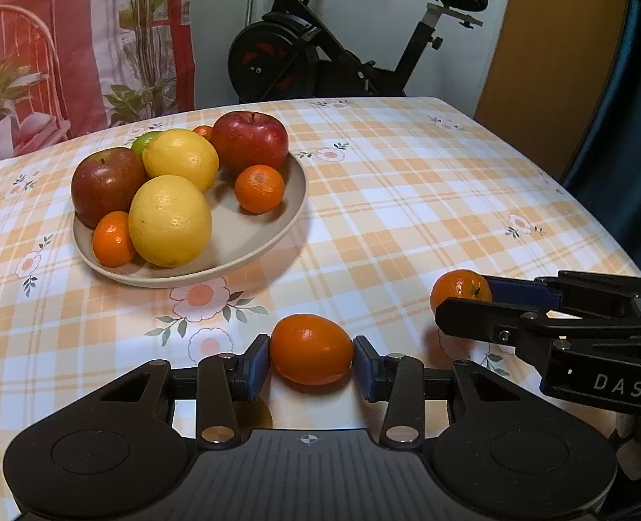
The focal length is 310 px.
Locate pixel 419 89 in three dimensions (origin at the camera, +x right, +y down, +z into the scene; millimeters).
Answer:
(453, -776, 1220)

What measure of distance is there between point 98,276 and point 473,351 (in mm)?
268

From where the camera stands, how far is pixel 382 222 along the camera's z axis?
255 millimetres

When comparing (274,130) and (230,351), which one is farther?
(274,130)

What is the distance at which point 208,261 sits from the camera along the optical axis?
204 mm

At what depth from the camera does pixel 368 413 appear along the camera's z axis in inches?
5.99

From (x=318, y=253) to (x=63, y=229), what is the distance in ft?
0.77

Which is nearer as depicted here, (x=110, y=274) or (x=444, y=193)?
(x=110, y=274)

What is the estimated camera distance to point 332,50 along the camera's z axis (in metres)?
1.02

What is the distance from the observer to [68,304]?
0.17 m

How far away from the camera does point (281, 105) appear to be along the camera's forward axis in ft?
1.37

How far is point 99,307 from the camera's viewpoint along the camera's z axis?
6.75 inches

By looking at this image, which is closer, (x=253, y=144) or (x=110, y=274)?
(x=110, y=274)

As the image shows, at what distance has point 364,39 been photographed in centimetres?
115.3

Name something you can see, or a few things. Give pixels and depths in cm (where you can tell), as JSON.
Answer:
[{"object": "dark orange-brown fruit", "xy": [253, 416]}, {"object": "worktop", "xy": [400, 202], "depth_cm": 27.7}, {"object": "shallow beige plate", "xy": [249, 240], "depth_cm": 22.1}]

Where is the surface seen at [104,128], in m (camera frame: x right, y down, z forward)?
(-0.536, -0.335, 0.595)

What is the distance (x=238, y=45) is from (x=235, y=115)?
1.27 metres

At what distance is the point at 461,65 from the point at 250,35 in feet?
2.99
